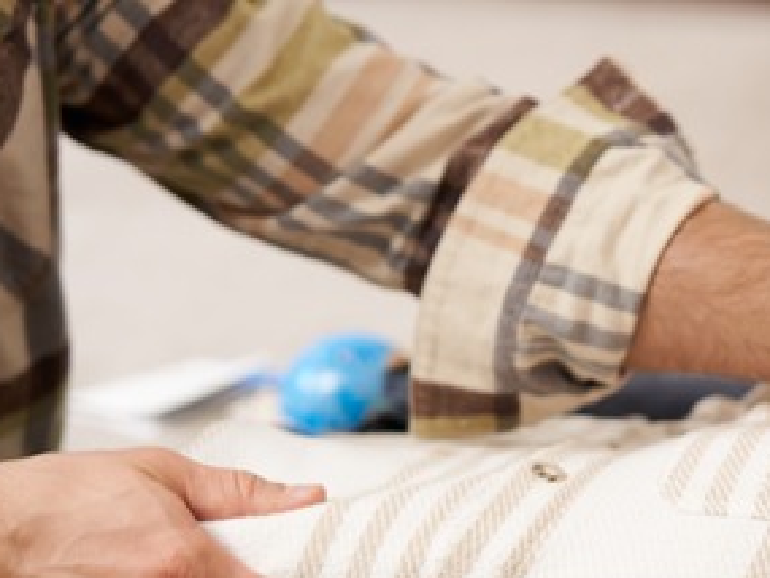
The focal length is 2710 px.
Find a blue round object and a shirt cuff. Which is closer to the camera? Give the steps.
Blue round object: at (339, 384), depth ≈ 146.5 cm
Shirt cuff: at (549, 257), depth ≈ 130.7 cm
Depths: 130.7 < 146.5
Answer: shirt cuff
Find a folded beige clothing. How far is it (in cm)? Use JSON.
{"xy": [606, 552], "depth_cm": 110.1}
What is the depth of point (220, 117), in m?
1.359
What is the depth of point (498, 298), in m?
1.313
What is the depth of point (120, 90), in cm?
135.9
